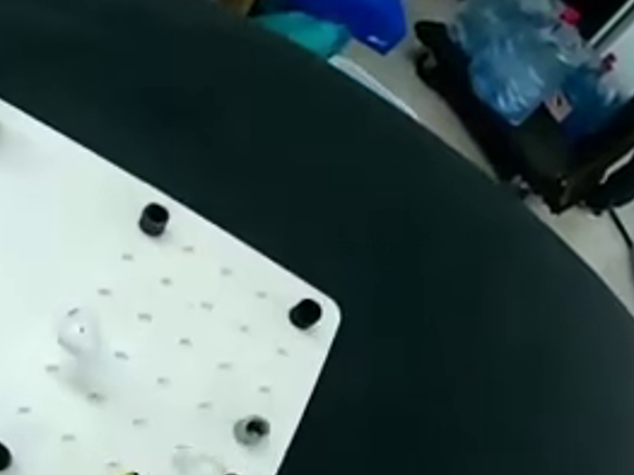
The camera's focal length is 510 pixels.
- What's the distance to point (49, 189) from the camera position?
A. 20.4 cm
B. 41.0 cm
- A
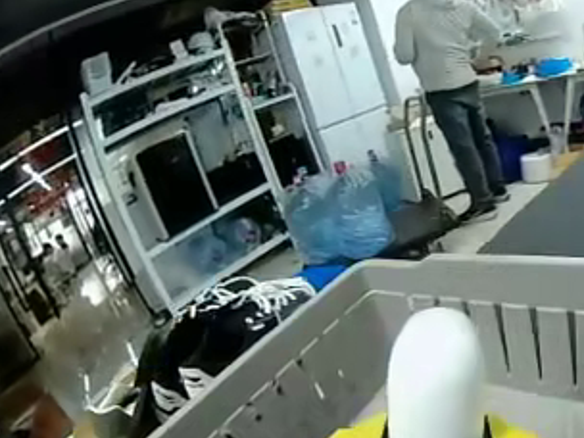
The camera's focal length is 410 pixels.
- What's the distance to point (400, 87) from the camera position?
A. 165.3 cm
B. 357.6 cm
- B
